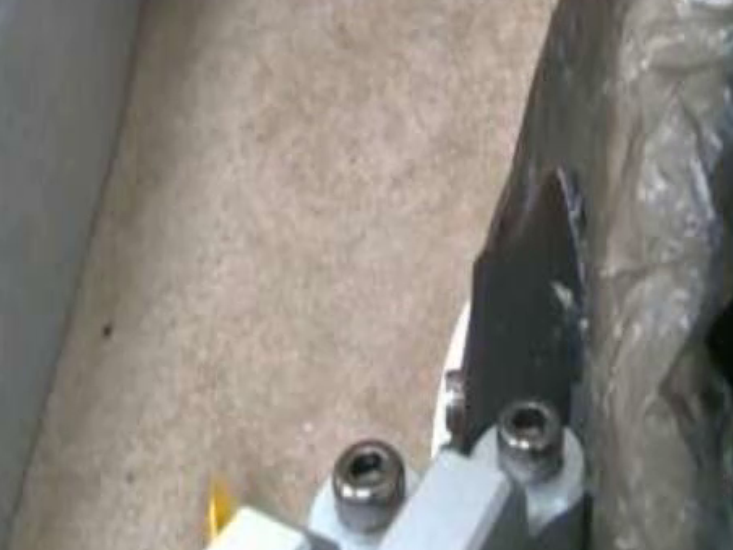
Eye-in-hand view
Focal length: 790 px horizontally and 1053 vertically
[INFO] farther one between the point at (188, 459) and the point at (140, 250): The point at (140, 250)
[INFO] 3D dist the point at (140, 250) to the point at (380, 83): 9.3 inches
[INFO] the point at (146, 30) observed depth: 34.2 inches
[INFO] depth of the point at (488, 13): 29.8 inches
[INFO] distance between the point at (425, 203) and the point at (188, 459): 9.1 inches
